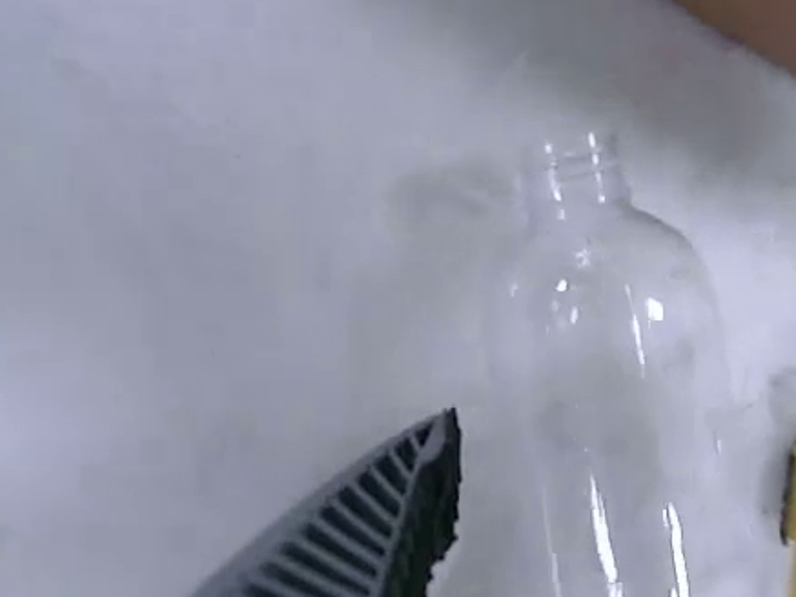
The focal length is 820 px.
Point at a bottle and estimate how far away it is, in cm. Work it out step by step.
Pixel: (603, 330)
Opposite edges: (516, 437), (725, 406)
Size in pixels = √((725 - 516)² + (437 - 406)²) = 211 px
Physical size ≈ 4.8 cm
Distance from the camera = focal length × physical size / size in pixels = 820 × 4.8 / 211 = 18.7 cm
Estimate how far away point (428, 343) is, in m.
0.167
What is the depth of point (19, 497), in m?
0.152
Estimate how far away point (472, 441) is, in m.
0.171
